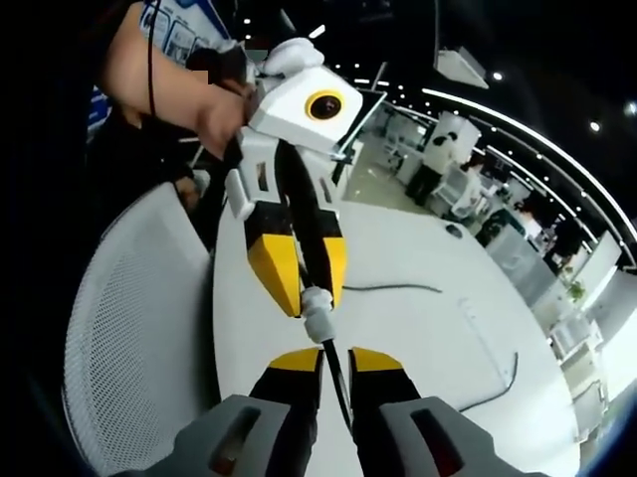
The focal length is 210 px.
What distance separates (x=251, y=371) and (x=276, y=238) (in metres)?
0.21

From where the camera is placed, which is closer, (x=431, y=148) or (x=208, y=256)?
(x=208, y=256)

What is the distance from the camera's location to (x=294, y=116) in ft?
0.41

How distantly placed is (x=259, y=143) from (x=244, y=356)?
0.840 feet

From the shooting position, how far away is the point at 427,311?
0.43 m

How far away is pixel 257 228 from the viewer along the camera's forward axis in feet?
0.41

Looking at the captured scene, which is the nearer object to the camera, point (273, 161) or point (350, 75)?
point (273, 161)

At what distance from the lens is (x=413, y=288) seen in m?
0.47

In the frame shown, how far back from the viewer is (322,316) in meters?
0.12

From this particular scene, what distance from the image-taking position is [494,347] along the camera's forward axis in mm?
395

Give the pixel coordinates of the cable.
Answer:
(338, 382)

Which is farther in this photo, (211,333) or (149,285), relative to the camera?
(211,333)

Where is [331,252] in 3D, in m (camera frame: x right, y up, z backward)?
(0.003, -0.004, -0.149)

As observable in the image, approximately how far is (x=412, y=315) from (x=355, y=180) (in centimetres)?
298.3

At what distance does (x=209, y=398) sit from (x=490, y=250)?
1.27 meters

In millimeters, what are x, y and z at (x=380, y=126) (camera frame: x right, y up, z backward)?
(1348, 3095, -4628)

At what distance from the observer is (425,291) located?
0.48 meters

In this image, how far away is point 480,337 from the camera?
411mm

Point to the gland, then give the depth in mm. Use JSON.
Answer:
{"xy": [317, 311], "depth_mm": 119}
